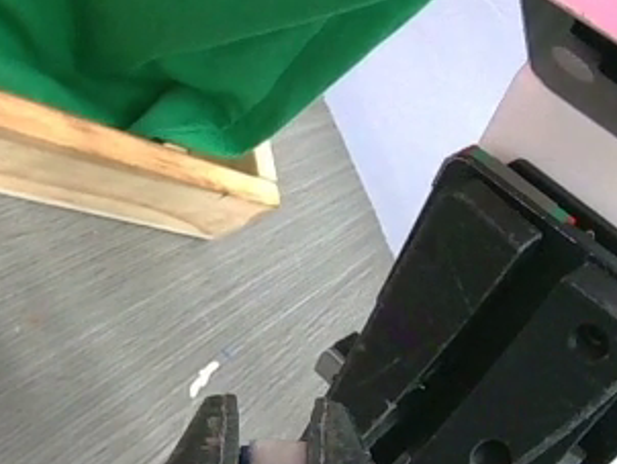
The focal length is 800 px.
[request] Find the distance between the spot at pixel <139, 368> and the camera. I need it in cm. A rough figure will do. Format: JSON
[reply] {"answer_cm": 39}
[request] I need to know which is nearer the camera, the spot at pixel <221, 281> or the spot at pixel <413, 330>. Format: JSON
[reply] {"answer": "spot at pixel <413, 330>"}
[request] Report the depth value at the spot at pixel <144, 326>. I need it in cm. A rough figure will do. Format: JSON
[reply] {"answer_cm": 40}
